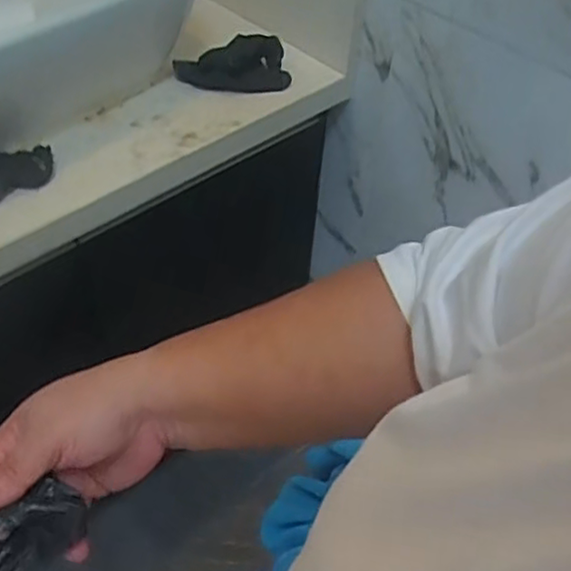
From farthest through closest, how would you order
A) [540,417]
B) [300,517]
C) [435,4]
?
[435,4] → [300,517] → [540,417]

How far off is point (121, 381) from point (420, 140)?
0.585 m

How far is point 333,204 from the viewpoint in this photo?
101.9 cm

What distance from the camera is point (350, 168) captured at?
0.942 meters

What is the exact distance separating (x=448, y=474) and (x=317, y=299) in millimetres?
148

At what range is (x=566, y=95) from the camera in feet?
2.165

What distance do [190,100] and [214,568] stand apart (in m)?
0.873

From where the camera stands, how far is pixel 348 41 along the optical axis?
813 millimetres

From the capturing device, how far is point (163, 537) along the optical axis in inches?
48.53

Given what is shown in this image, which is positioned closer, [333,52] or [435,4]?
[435,4]

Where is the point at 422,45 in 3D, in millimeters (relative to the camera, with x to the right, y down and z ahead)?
(153, -270, 751)

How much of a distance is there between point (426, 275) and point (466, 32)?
1.509ft

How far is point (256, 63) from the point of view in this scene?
804 mm

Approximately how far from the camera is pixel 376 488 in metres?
0.275

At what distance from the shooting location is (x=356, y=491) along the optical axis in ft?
0.945

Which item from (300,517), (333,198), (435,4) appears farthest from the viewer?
(333,198)

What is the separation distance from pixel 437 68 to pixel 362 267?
0.459 m

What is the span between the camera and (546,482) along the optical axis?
0.680ft

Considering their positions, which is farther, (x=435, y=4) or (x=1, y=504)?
(x=435, y=4)

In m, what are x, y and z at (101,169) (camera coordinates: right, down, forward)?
(-0.198, -0.125, 0.695)

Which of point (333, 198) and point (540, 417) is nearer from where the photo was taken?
point (540, 417)

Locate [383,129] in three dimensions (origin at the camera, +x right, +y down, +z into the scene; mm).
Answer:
(125, -202, 859)

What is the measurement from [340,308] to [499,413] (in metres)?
0.140
